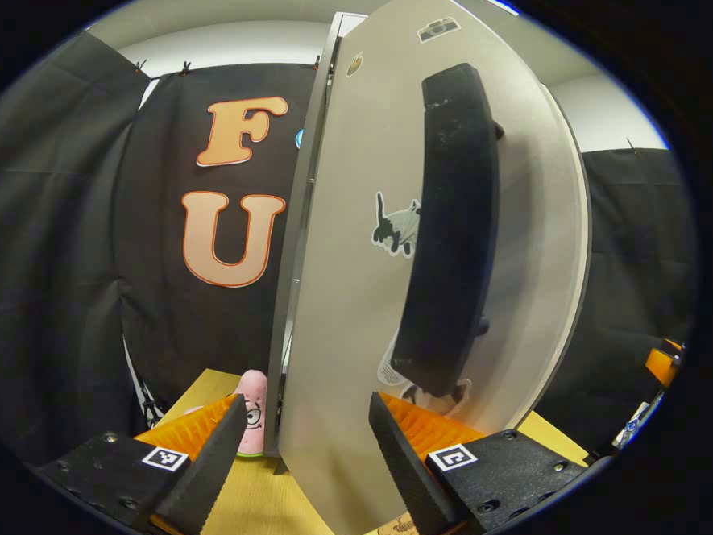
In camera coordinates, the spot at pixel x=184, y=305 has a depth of 0.652 metres.
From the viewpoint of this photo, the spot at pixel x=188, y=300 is 0.652 metres away.
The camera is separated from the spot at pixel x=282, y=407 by 0.314 metres.
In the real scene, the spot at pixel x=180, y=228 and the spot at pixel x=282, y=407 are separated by 0.635 metres, point to point.
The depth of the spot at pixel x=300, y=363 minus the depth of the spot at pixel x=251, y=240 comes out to -0.385 metres.
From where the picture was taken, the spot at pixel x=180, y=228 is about 0.624 metres away.
